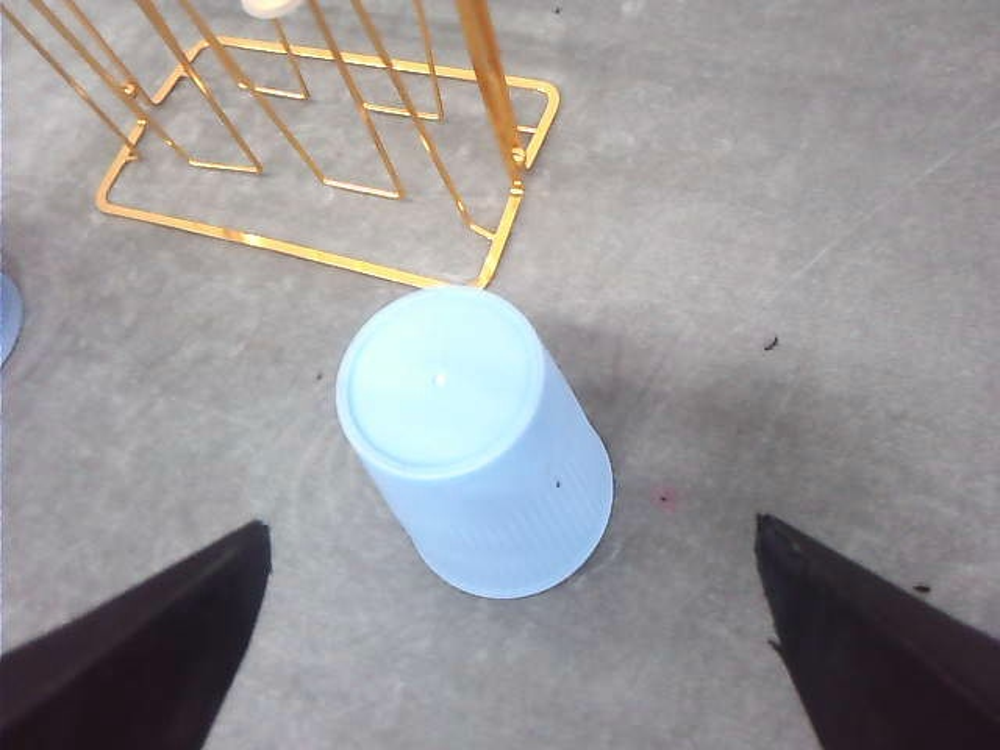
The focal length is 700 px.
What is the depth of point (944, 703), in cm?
7.7
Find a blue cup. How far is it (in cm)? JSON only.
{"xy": [463, 421], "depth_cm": 17.8}
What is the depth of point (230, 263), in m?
0.35
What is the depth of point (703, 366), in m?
0.29
